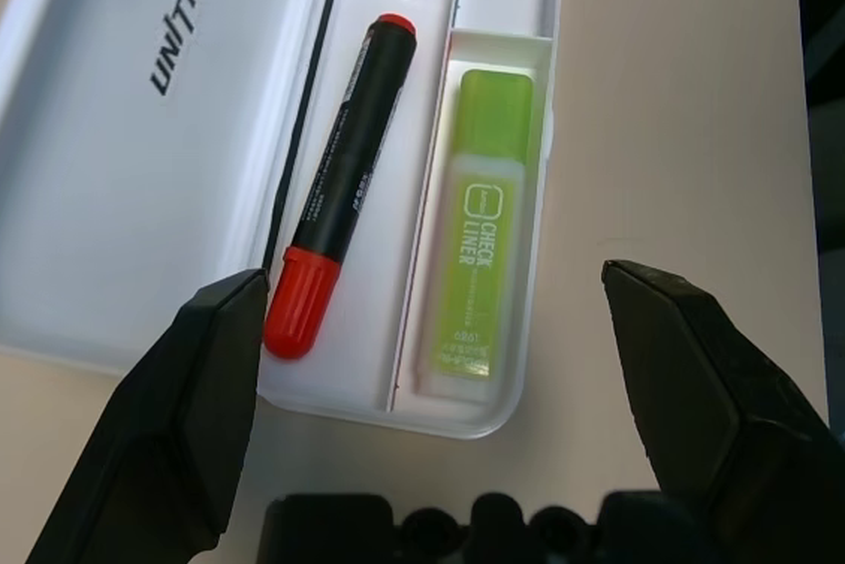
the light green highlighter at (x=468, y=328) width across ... 1 in.
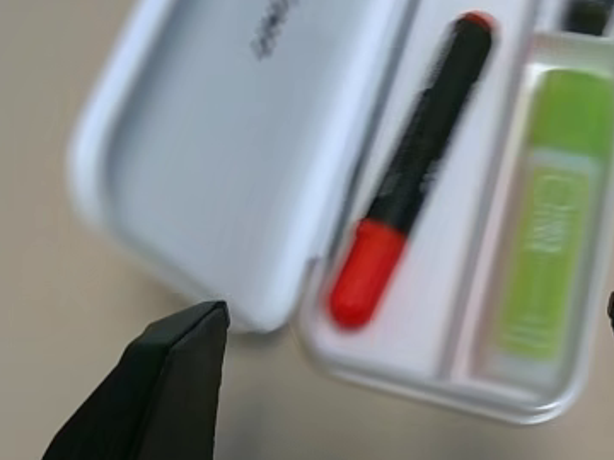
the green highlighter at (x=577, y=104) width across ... 1 in.
